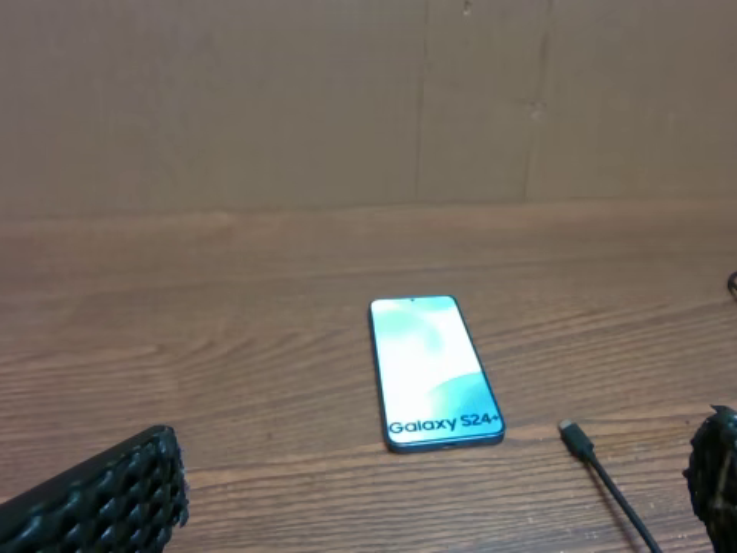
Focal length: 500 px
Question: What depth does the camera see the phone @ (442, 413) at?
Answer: 31.6 centimetres

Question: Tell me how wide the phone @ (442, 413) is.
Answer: 7.3 centimetres

